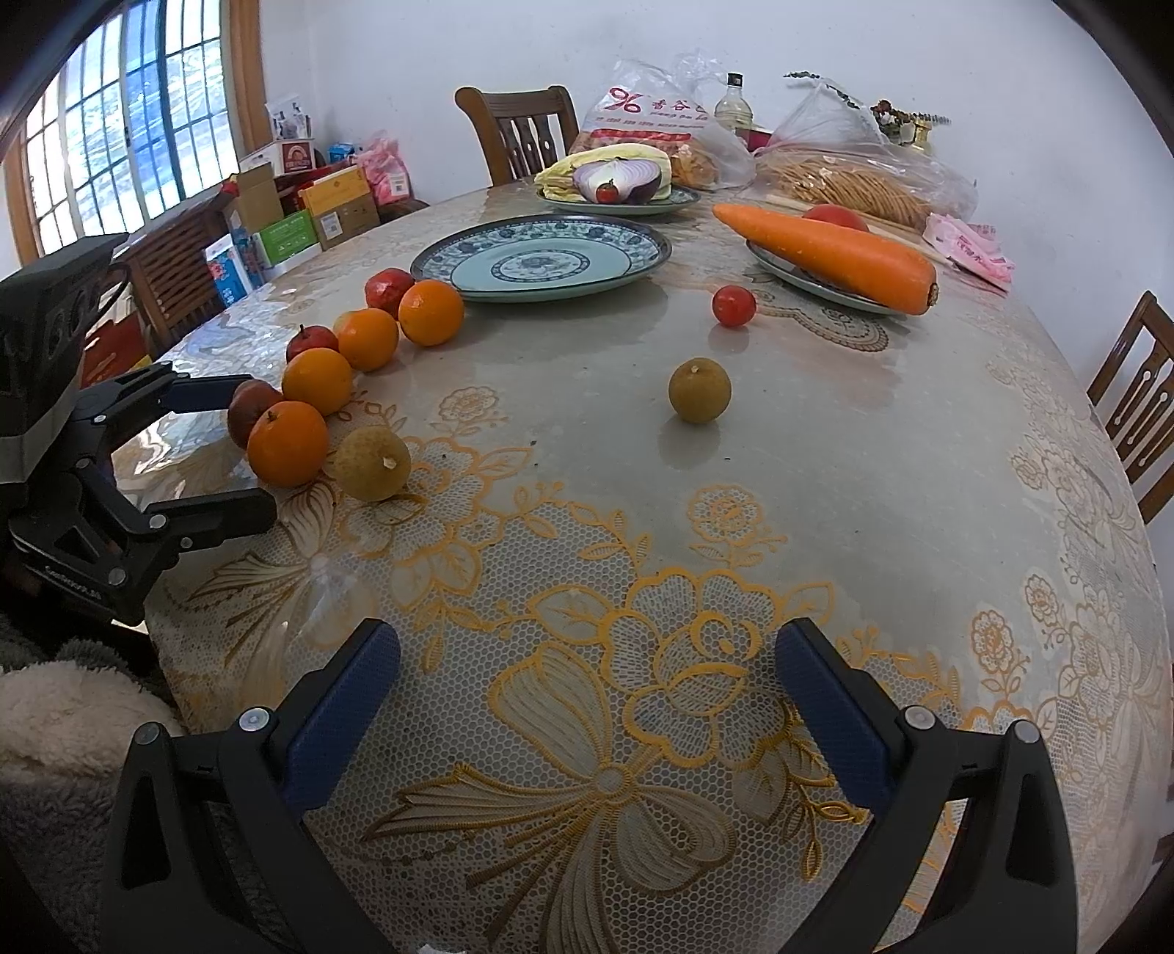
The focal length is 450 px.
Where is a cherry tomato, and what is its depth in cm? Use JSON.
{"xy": [732, 305], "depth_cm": 21.6}
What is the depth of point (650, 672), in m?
0.111
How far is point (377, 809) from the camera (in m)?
0.084
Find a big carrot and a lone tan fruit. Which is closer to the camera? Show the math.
Big carrot: at (830, 250), depth ≈ 22.8 cm
Lone tan fruit: at (699, 390), depth ≈ 16.0 cm
Comparison: 16.0 < 22.8
Answer: lone tan fruit
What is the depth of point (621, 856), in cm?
8.0
